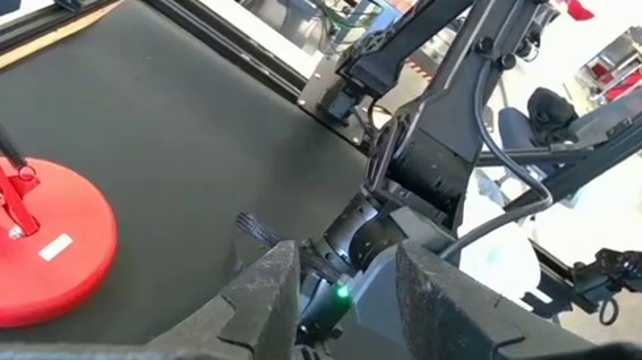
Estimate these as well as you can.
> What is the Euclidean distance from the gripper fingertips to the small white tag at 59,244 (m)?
0.323
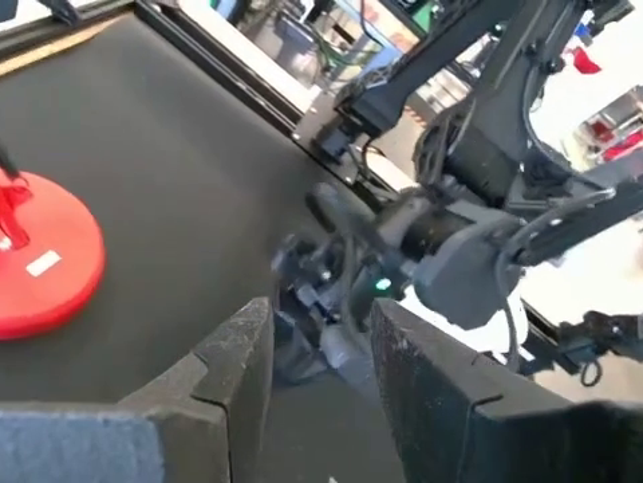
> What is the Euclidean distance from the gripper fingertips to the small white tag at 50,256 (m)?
0.317
